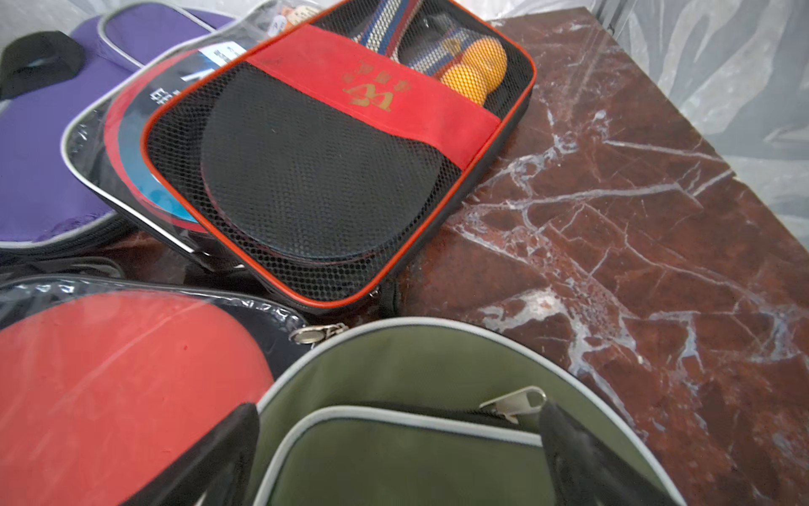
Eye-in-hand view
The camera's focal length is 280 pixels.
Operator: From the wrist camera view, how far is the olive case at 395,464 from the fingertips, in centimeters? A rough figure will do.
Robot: Around 3 centimeters
